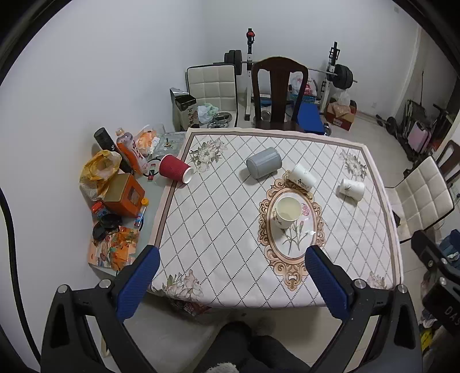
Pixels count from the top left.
In a mirror-image copy of this picture, where would the red cup at (171, 167) be relative to the white cup at (288, 210): right or left?
right
If this photo is mirrored horizontally, which side of the white cup at (288, 210) will the red cup at (171, 167) be on, left or right?
right
